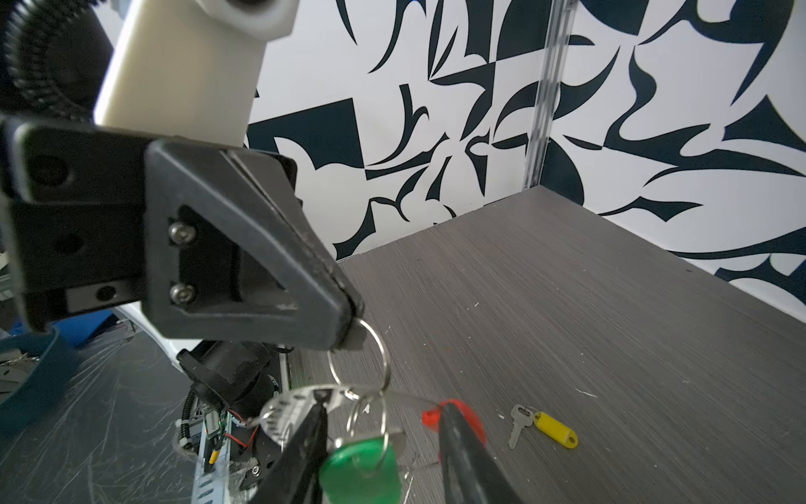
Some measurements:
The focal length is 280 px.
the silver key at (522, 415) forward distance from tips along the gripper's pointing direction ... 172 mm
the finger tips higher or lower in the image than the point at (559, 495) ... higher
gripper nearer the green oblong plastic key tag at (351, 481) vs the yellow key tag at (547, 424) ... the green oblong plastic key tag
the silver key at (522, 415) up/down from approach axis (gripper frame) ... 247 mm down
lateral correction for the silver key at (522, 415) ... right
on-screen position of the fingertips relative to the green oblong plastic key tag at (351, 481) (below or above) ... above
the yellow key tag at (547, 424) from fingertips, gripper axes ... 203 mm to the right; 243 mm down; 158 mm forward
